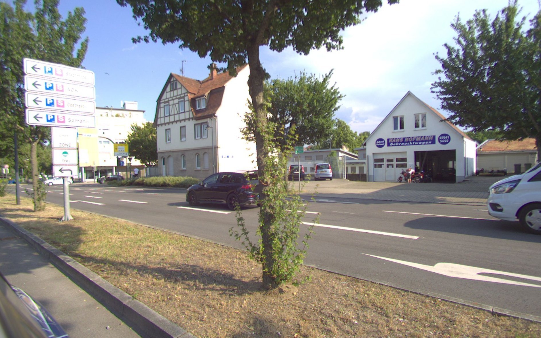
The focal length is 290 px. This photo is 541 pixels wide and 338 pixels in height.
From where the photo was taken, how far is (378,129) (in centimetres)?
2784

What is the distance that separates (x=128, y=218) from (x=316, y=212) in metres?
6.27

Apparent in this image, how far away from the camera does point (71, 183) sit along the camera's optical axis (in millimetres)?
49198

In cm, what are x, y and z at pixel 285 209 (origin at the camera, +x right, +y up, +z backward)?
(54, -149, -1079)

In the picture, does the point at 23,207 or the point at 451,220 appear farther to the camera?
the point at 23,207

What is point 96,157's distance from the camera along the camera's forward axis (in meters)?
57.3

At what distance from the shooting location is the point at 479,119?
1203cm

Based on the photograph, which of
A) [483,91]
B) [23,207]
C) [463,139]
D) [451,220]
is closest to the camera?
[451,220]

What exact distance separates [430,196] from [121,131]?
200 ft

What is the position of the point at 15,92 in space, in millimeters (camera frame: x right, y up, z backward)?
(-9785, 2840, -10905)

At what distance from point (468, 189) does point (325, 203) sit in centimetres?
953

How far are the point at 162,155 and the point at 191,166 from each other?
5.84 meters

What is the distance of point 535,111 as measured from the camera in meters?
10.6

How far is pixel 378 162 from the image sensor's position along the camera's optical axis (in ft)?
92.5

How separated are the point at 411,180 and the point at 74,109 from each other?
79.3 ft

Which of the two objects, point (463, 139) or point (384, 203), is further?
point (463, 139)

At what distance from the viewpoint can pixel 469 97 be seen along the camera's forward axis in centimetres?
1189

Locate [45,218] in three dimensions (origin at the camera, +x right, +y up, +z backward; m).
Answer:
(-7.05, -1.49, -8.89)

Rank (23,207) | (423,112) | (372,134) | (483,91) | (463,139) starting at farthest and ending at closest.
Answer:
(372,134) > (423,112) > (463,139) > (23,207) > (483,91)

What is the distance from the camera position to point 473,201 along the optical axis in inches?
465

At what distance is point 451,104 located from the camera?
12200 millimetres

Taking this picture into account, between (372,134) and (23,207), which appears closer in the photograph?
(23,207)

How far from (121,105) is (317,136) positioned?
221 feet
